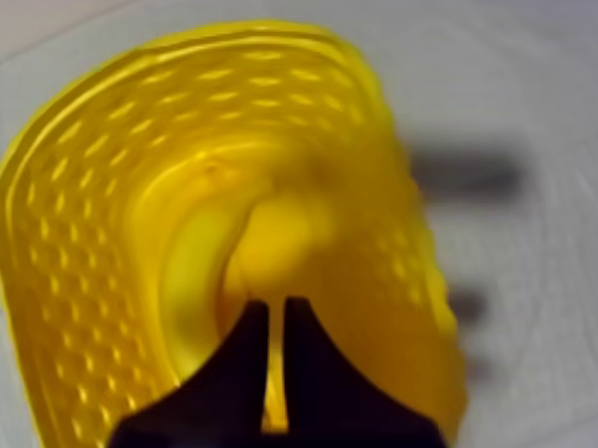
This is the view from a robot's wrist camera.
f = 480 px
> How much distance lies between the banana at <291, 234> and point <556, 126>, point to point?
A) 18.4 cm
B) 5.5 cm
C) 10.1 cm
A)
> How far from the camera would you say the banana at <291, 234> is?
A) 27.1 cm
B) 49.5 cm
A)
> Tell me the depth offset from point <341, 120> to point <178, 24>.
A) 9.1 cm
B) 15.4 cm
A)
